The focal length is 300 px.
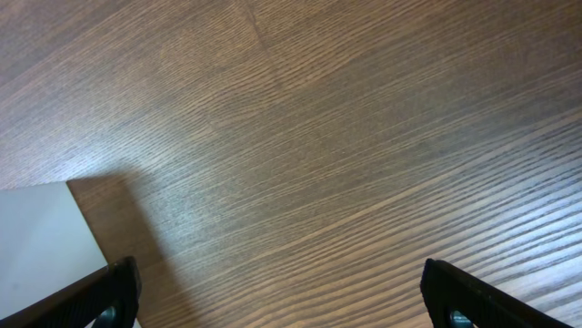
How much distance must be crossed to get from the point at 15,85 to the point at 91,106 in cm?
8.9

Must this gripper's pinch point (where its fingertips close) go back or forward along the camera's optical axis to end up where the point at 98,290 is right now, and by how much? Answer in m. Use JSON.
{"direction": "back", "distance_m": 0.022}

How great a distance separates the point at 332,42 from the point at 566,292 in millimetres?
284

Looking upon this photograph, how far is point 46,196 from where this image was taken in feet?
0.90

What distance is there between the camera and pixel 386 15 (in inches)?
9.65

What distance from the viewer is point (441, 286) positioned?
85 millimetres

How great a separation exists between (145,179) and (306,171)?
0.16 meters

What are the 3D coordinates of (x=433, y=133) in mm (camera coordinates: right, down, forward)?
(122, -25, 246)

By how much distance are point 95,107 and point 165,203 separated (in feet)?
0.39

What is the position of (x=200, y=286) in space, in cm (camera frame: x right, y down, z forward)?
(-8.6, 12.1, 28.8)

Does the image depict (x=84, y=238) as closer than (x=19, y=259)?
No

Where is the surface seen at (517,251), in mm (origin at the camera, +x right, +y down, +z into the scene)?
(191, 73, 243)

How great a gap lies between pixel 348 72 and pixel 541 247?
0.21 metres

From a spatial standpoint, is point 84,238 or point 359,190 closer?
point 359,190

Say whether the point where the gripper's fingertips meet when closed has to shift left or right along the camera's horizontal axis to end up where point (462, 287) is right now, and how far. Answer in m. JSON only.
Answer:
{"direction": "right", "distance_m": 0.045}

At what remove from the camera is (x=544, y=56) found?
0.755ft

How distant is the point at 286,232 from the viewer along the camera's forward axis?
271mm

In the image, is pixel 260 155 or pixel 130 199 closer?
pixel 260 155

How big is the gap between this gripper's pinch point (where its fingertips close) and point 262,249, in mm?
188

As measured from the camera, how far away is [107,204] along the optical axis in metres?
0.30

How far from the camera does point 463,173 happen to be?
245mm

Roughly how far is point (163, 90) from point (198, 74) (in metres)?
0.04

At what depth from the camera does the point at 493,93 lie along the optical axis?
0.24 meters

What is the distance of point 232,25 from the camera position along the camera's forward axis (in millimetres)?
265

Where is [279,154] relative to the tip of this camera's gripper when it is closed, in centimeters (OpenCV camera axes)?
(-0.8, -4.3, 17.2)
